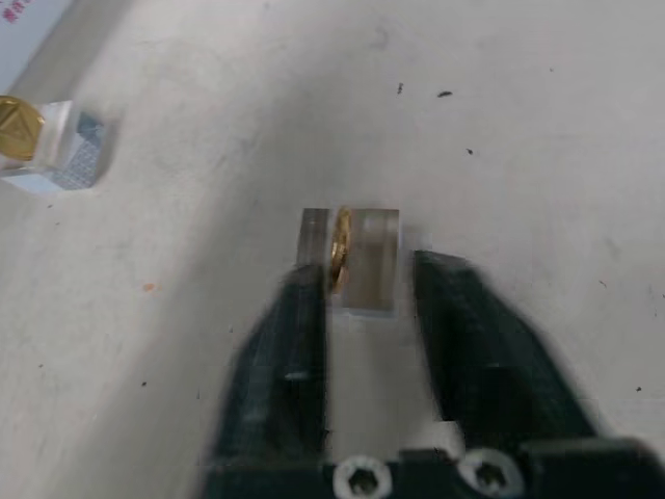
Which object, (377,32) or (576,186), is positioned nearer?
(576,186)

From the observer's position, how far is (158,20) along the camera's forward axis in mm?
169

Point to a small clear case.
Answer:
(364, 295)

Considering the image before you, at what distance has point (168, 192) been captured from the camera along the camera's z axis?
139 millimetres

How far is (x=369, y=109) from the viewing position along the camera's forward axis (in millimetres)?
136

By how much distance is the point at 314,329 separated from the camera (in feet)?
0.244

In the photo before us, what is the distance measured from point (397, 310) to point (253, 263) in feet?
0.148

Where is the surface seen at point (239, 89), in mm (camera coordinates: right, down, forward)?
(-33, -57, 148)

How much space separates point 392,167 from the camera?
0.417ft

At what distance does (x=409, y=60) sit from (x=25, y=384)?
6.38 inches

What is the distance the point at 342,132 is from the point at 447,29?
0.172 ft

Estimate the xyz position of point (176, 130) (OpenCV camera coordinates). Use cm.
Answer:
(-5.5, -4.2, 14.7)

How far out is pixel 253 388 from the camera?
6.3 centimetres

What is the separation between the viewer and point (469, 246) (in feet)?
0.378

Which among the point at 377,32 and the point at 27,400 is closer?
the point at 27,400

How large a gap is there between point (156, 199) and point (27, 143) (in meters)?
0.050

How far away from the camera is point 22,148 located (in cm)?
14.0

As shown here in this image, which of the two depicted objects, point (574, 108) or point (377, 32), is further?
point (377, 32)
